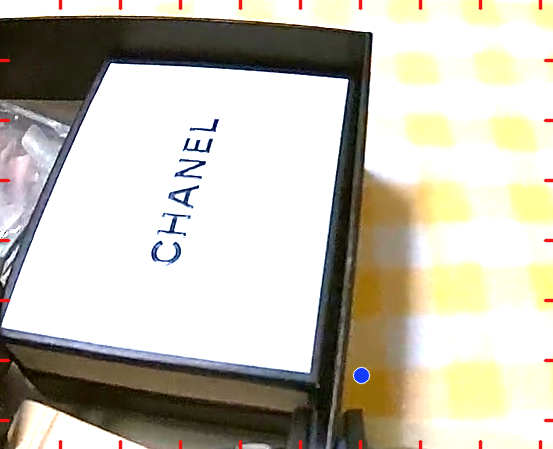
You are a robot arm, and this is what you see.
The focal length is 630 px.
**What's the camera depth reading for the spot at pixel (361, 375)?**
about 20.6 centimetres

